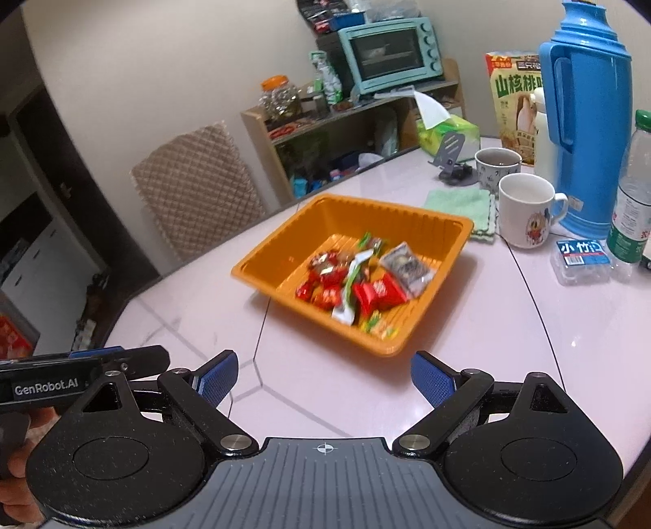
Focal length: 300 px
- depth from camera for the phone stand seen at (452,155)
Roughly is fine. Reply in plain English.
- 51 cm.
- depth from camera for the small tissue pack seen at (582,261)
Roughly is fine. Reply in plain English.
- 29 cm.
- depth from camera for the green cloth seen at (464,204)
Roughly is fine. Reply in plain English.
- 45 cm.
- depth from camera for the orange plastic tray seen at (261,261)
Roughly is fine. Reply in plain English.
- 45 cm.
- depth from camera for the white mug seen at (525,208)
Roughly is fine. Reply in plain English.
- 32 cm.
